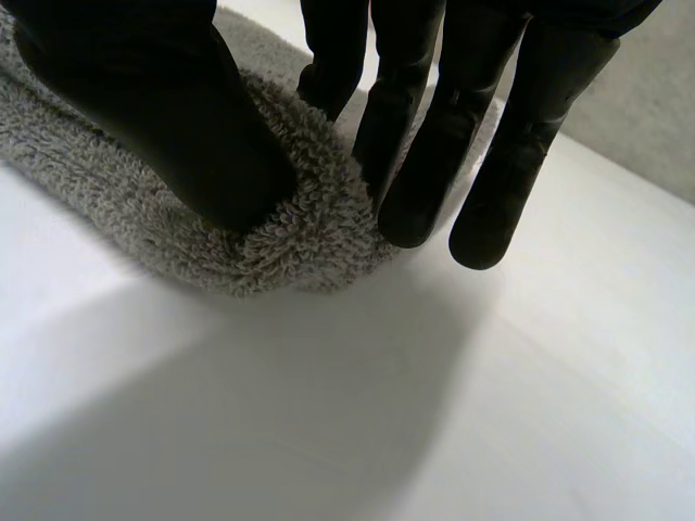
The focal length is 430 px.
What's the camera's distance to the spot at pixel column 589, row 107?
(1) 33.2 centimetres
(2) 58.4 centimetres
2
Checking: how far is the spot at pixel column 586, row 119 from my camera right now?
(1) 169.1 centimetres
(2) 34.9 centimetres
(3) 99.9 centimetres
(4) 59.0 centimetres
4
The spot at pixel column 590, row 155 — depth?
(1) 30.0 centimetres
(2) 15.7 centimetres
(3) 110.0 centimetres
(4) 57.5 centimetres
4
what depth is the spot at pixel column 588, row 122 at
(1) 59.0 centimetres
(2) 40.8 centimetres
1
Distance of the spot at pixel column 656, row 71 from the lens?
(1) 260.5 centimetres
(2) 53.2 centimetres
(3) 90.4 centimetres
(4) 153.4 centimetres
2
Depth to the spot at pixel column 666, row 100, please.
(1) 144.6 centimetres
(2) 88.0 centimetres
(3) 53.6 centimetres
(4) 237.6 centimetres
3
What's the as-the-crow-flies distance from the spot at pixel column 656, row 71 to the spot at pixel column 666, row 100?
(1) 2.2 centimetres
(2) 3.9 centimetres
2
